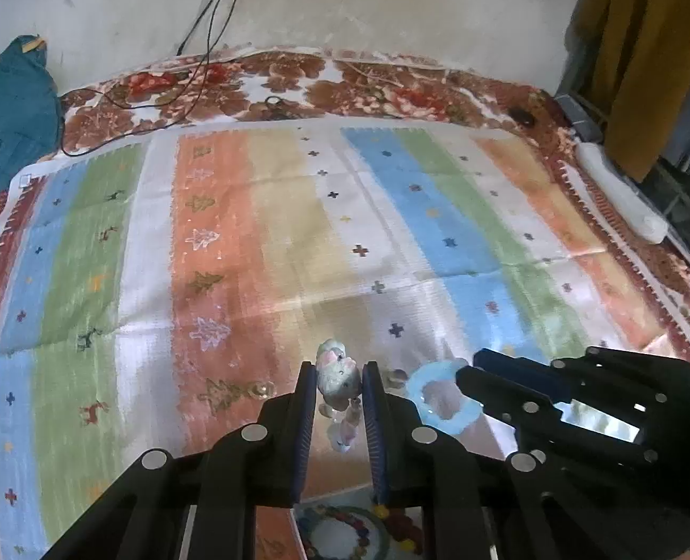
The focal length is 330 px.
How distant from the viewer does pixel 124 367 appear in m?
0.26

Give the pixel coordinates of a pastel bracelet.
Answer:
[337,375]

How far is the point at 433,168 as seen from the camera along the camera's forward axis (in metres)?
0.58

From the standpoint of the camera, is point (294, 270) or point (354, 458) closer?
point (354, 458)

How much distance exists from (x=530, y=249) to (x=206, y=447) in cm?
54.1

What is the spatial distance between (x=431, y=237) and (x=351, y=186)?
0.475ft

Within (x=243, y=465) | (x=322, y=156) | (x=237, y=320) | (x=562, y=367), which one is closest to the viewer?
(x=243, y=465)

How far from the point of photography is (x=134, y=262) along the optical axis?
33.8 cm

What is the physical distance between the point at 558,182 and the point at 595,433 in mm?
807

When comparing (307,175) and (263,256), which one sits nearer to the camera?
(263,256)

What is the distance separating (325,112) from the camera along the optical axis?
65.1 cm

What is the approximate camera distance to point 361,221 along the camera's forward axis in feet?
1.45

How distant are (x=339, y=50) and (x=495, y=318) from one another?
2.697ft

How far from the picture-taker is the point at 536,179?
26.03 inches

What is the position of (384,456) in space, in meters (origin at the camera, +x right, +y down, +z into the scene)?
(0.010, 0.042, 0.070)

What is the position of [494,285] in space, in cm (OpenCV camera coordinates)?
(20.5, 0.6, 41.5)

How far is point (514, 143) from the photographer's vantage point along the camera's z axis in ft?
2.43

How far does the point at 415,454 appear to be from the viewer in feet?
0.23
